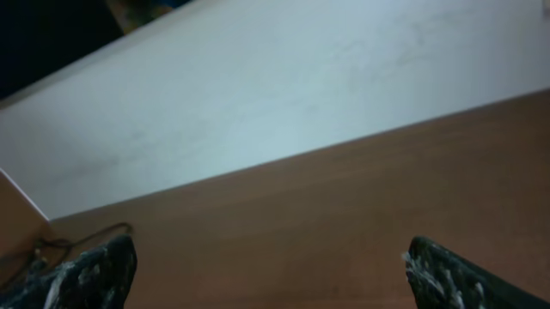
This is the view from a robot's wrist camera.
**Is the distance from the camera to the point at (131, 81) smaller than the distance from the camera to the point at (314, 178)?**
nope

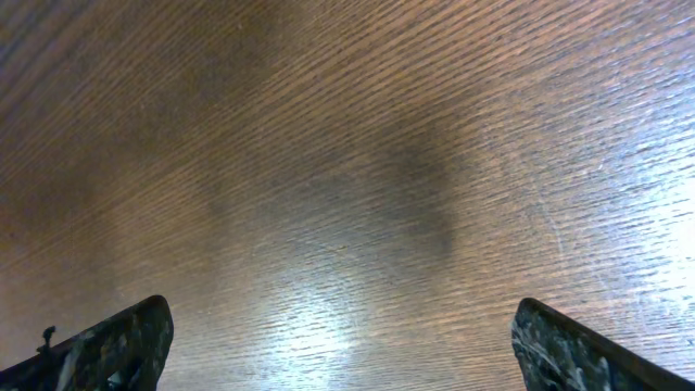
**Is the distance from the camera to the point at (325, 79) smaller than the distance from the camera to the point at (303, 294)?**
yep

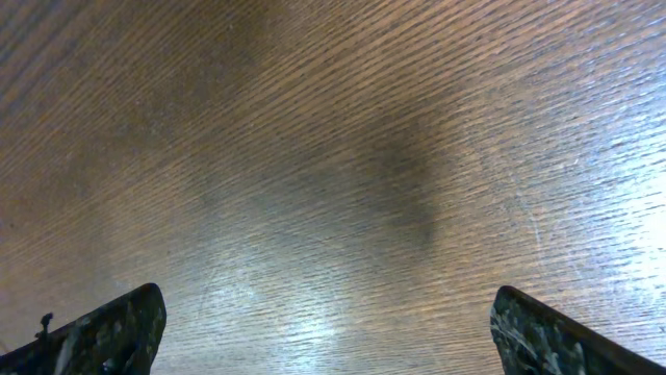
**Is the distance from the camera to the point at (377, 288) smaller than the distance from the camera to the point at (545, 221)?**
nope

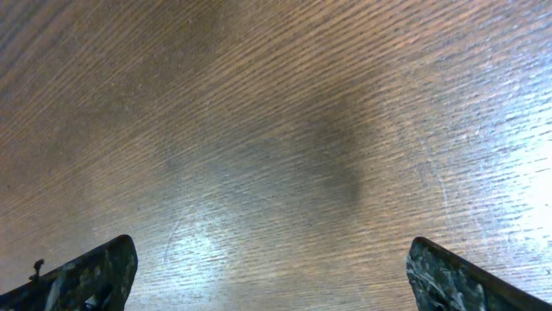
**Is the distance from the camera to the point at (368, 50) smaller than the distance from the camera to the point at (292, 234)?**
yep

